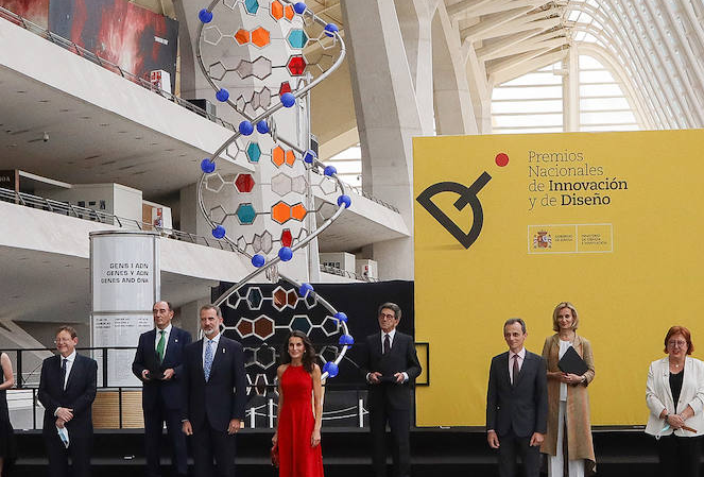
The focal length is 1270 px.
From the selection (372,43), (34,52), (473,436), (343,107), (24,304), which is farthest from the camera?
(343,107)

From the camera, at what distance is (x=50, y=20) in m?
29.3

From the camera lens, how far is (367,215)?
42.8m

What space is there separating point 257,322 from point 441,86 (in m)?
48.2

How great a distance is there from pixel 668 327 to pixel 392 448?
2.98 metres

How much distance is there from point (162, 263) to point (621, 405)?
19.0m

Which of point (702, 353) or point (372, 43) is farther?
point (372, 43)

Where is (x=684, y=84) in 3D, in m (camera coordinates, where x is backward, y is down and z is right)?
(-48.65, -5.88, 12.73)

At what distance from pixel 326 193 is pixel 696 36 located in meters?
11.4

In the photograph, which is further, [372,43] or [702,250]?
[372,43]

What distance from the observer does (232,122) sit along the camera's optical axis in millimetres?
34518

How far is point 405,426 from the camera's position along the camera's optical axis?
10.9 metres

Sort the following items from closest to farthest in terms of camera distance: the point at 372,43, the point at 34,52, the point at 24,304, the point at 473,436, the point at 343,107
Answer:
the point at 473,436, the point at 34,52, the point at 24,304, the point at 372,43, the point at 343,107

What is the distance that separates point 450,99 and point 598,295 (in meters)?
50.7

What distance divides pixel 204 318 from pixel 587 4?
66825mm

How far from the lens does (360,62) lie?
4567 cm

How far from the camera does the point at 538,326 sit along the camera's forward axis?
12.2 meters

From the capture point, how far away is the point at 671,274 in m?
12.1

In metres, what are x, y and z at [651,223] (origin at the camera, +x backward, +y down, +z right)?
(-12.19, -0.14, 2.89)

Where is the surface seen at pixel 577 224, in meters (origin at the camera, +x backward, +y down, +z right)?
(-12.31, -0.13, 2.19)

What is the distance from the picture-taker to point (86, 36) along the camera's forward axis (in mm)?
30776

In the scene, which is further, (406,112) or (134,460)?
(406,112)

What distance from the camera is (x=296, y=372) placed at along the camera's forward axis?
33.4 ft
